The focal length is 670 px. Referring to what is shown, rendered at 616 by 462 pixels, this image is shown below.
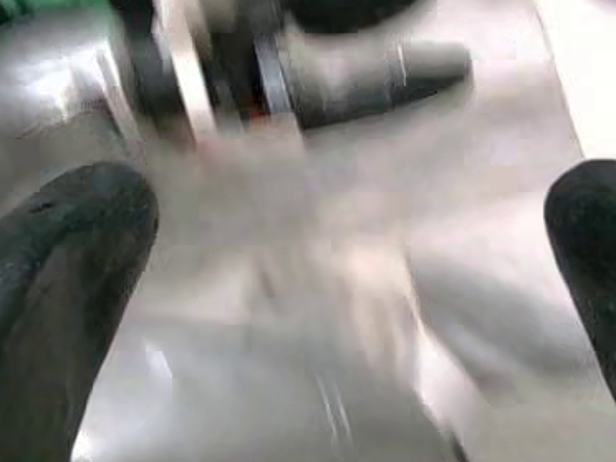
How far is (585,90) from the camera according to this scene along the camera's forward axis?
96.8 cm

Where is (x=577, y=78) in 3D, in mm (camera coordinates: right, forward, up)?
(401, 982, 228)

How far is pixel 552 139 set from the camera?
35.76 inches

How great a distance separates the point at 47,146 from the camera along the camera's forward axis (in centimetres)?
26.3

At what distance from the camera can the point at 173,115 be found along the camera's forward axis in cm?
26.4

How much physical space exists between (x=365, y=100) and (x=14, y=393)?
225 mm

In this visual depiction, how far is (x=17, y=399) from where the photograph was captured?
67 mm

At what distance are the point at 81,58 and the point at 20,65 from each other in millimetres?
25

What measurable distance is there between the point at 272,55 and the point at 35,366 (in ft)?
0.70

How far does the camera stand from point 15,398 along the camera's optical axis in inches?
2.61

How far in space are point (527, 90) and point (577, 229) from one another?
3.070 ft

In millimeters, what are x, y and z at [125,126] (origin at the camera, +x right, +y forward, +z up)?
(-73, 263, 42)

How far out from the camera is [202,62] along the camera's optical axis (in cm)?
26.2

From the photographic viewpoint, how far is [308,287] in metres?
0.93

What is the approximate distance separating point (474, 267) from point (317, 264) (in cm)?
21.3

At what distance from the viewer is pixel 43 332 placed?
2.77 inches

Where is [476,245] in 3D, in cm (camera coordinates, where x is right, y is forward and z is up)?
(21.9, 88.5, -1.7)

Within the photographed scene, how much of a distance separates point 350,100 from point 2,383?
0.22 meters
